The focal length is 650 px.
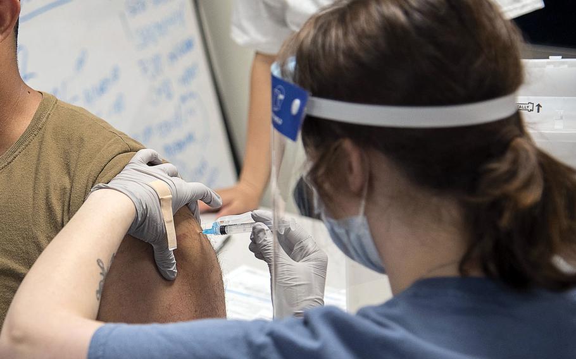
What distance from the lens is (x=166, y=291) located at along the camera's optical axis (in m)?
1.15

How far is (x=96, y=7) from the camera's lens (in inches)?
86.6

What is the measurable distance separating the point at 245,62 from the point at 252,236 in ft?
6.01

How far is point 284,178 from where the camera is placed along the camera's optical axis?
89 centimetres

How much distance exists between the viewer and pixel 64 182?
1132 mm

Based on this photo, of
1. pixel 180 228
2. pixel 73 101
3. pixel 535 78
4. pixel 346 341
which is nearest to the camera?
pixel 346 341

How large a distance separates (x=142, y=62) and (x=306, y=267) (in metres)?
1.59

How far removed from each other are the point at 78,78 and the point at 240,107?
97 centimetres

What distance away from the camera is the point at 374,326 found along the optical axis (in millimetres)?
680

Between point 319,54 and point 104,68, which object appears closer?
point 319,54

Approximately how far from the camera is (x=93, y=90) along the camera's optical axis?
219 centimetres

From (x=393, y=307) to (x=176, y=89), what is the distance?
6.49 ft

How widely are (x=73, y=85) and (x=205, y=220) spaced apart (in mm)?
750

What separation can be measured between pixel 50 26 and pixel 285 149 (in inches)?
57.2

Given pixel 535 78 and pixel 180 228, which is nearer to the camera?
pixel 535 78

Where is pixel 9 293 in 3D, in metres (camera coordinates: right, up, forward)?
(-0.47, -0.19, 1.10)

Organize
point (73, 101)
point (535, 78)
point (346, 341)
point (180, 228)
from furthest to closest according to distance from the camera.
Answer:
point (73, 101) > point (180, 228) > point (535, 78) > point (346, 341)

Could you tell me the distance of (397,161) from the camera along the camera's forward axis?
744 millimetres

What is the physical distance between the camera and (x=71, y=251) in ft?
2.93

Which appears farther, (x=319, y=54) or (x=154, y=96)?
(x=154, y=96)

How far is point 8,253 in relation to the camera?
1.11m

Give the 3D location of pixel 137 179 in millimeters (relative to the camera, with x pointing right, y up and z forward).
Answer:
(-240, -1, 1040)

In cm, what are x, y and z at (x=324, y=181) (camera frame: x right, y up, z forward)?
(4, 0, 80)
